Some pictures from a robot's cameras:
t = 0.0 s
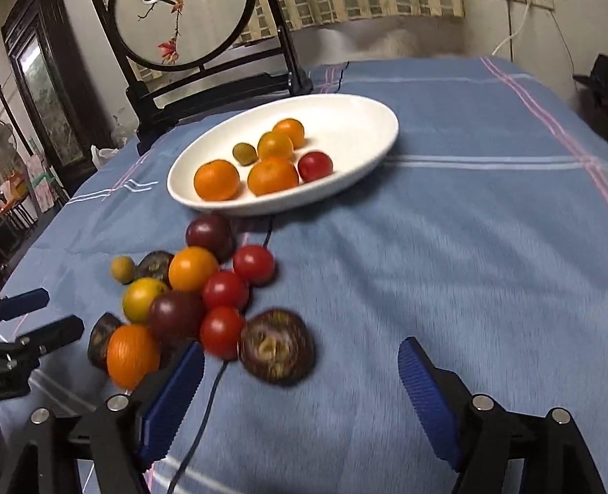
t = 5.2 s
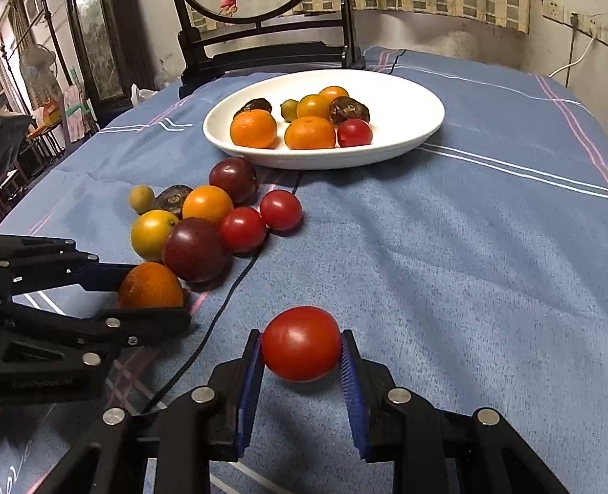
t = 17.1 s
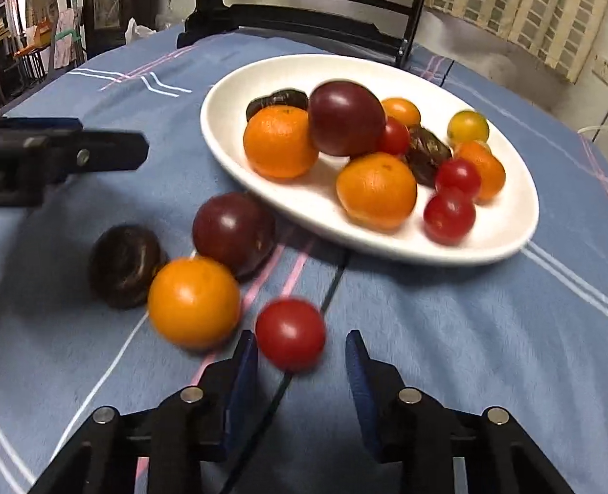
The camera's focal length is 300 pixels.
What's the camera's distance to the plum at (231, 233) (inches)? 4.7 inches
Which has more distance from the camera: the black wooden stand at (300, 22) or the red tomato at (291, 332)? the black wooden stand
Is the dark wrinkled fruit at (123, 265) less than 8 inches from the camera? yes
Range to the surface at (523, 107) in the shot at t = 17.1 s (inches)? 15.5 inches
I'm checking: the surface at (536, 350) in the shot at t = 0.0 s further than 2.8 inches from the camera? yes
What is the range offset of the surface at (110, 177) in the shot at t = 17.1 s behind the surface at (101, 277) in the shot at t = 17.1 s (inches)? 2.4 inches
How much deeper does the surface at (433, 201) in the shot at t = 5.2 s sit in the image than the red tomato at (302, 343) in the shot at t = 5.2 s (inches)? 4.2 inches
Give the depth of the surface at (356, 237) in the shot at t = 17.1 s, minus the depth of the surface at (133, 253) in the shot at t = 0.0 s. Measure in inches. -6.3 inches
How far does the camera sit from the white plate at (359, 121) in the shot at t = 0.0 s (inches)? 12.9 inches
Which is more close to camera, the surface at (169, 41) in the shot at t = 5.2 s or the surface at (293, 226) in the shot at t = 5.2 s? the surface at (293, 226) in the shot at t = 5.2 s
